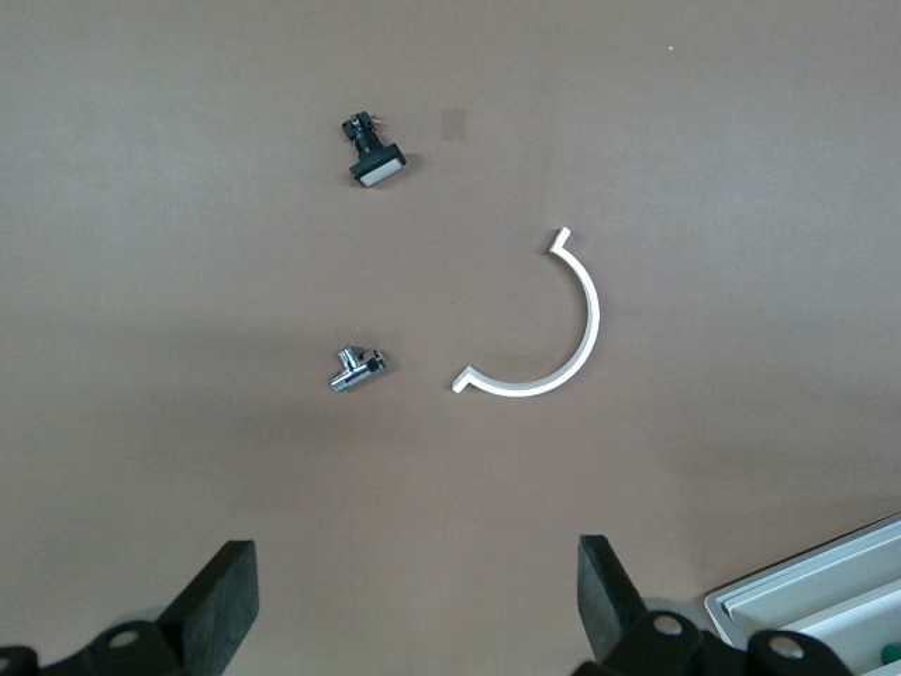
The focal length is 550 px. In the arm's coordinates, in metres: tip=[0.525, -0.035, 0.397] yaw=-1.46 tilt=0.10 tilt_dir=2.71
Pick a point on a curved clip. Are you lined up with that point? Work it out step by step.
Curved clip: pixel (470, 376)
Spot straight below the gripper: (465, 335)
Gap right in the image ≈ 0.005 m
Gap up in the image ≈ -0.040 m
Image right, in the arm's axes = (cos(yaw), sin(yaw)) = (cos(-1.46), sin(-1.46)) = (0.111, -0.994)
Image up, in the arm's axes = (-sin(yaw), cos(yaw)) = (0.994, 0.111)
Move = gap right × image right + gap up × image up = 0.005 × (0.111, -0.994) + (-0.040) × (0.994, 0.111) = (-0.039, -0.009) m
Goal = tip + move = (0.525, -0.035) + (-0.039, -0.009) = (0.486, -0.044) m
Distance to move = √((-0.039)² + (-0.009)²) = 0.040 m
Lined up (within 0.02 m)? 0.040 ≥ 0.02, so no
